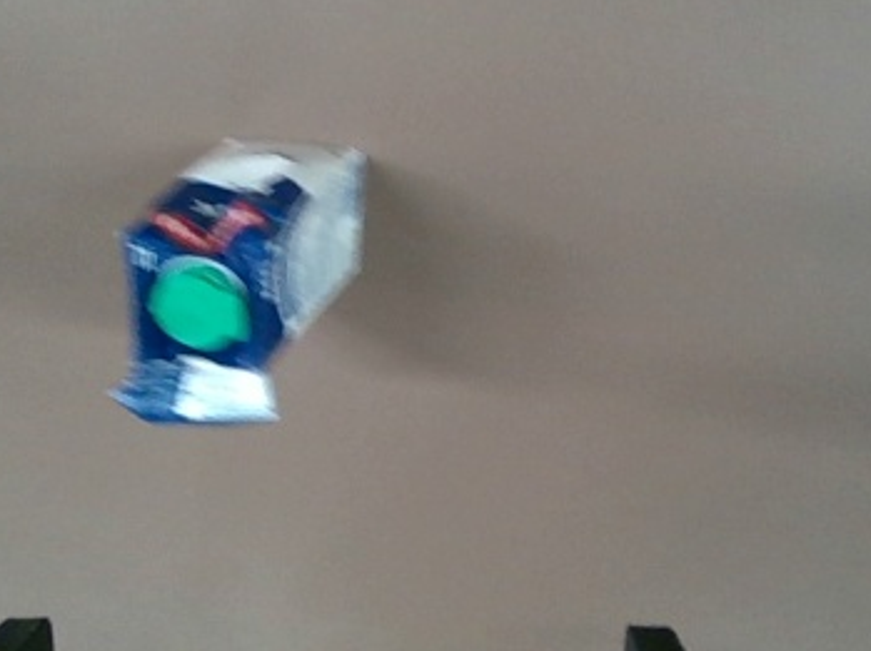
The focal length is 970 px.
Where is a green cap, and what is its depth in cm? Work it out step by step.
Pixel: (198, 305)
Edge pixels: (148, 305), (248, 305)
Apparent size = 248 − 148 = 100 px
Real size ≈ 3.9 cm
Depth = focal length × real size / apparent size = 970 × 3.9 / 100 = 37.8 cm
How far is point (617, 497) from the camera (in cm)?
58.2
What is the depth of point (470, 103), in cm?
51.5
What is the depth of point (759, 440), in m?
0.558
